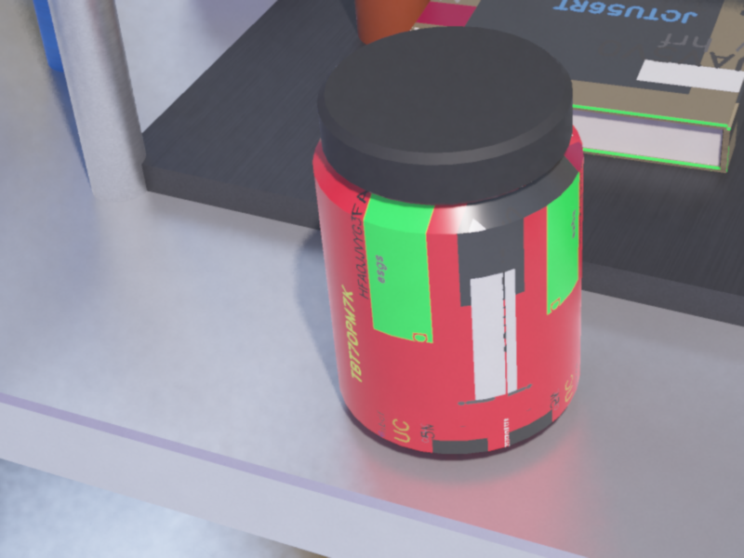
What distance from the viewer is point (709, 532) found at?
383mm

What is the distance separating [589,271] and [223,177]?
0.130 meters

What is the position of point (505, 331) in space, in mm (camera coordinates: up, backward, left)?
(-13, -379, -34)

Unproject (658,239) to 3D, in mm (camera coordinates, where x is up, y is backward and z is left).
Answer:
(12, -461, -88)

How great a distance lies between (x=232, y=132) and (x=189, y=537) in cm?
78.0

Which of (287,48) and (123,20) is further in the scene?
(123,20)

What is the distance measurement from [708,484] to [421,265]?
0.101 m

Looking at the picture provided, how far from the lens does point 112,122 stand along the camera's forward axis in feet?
1.635

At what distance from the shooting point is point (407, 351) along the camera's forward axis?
38.3 cm

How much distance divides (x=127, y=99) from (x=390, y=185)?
0.561ft

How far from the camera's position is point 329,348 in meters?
0.450

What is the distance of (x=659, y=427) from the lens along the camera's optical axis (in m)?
0.414

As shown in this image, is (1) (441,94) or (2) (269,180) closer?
(1) (441,94)

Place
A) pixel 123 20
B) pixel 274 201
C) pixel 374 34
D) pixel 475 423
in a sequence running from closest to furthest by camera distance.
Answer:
pixel 475 423 → pixel 274 201 → pixel 374 34 → pixel 123 20

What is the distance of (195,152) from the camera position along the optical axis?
0.518 meters

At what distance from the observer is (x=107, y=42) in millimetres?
482

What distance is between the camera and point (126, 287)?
1.576ft

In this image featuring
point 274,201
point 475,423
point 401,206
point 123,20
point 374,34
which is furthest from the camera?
point 123,20

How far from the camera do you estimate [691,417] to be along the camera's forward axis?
41.6cm

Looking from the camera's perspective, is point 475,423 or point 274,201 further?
point 274,201

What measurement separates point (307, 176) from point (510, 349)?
0.465ft

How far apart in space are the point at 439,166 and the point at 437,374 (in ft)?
0.206

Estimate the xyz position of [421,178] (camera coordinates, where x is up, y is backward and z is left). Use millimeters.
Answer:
(24, -351, -12)
